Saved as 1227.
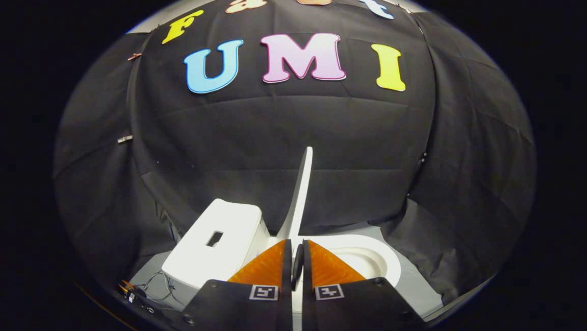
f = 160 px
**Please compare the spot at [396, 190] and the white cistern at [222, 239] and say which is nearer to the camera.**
The white cistern at [222, 239]

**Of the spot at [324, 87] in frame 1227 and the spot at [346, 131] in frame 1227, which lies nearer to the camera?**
The spot at [324, 87] in frame 1227

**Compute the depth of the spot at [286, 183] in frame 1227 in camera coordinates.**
90.1 centimeters

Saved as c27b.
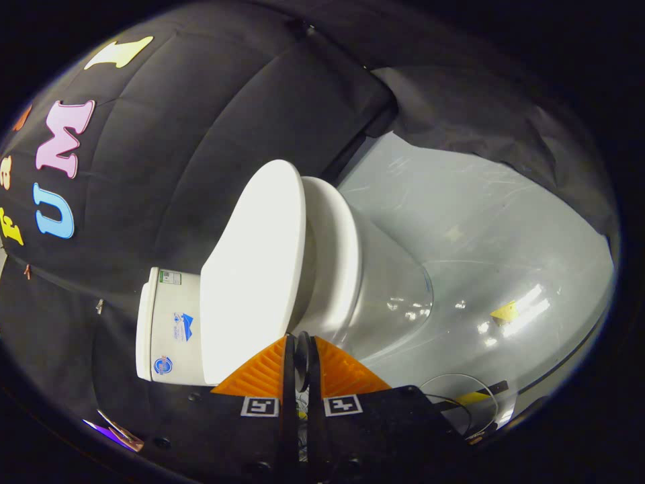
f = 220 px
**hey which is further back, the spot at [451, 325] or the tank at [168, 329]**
The spot at [451, 325]

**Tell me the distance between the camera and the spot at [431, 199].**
74.7 centimeters

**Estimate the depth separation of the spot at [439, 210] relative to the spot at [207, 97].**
25.7 centimeters

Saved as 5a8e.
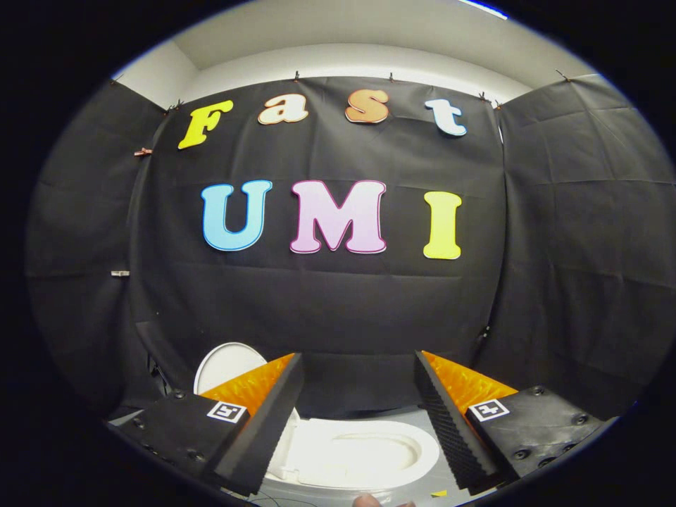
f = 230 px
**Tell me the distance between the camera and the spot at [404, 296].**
83.6 centimeters

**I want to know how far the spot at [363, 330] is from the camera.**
85.6 centimeters

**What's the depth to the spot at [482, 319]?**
84.1 centimeters

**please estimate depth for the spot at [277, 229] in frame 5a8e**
84.1 centimeters

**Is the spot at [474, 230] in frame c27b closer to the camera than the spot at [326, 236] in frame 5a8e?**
Yes

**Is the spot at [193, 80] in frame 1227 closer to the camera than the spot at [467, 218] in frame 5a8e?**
Yes

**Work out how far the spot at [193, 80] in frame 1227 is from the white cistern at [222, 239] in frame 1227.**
83.8 centimeters

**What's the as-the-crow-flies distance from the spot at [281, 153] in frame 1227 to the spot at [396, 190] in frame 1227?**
79.7 centimeters

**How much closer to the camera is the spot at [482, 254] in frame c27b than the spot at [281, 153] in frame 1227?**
25.9 centimeters

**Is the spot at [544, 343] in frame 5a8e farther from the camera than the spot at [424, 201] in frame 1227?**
No

